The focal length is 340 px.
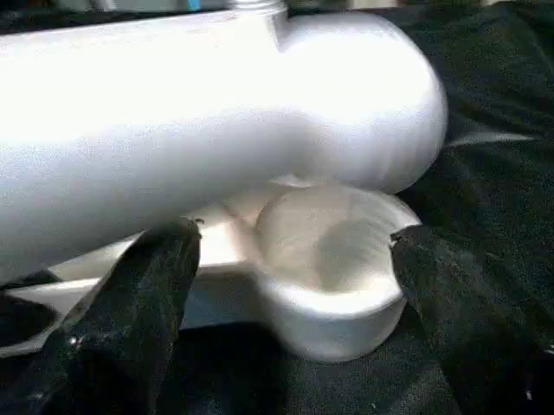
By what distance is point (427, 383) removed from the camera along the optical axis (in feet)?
0.557

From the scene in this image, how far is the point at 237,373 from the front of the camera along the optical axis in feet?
0.585

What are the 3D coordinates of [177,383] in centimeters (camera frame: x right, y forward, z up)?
(-5.1, 17.6, -8.9)

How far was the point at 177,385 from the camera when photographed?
175 millimetres

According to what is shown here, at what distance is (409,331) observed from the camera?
0.189 meters

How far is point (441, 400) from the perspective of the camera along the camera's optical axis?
16.3 centimetres

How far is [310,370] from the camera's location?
0.177 metres

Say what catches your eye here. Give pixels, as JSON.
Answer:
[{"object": "open round corner socket", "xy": [337, 250]}]

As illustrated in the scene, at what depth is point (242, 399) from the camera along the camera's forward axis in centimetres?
16.9

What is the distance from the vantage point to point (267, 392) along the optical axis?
6.70 inches

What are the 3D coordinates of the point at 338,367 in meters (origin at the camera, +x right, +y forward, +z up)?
(0.032, 0.177, -0.081)
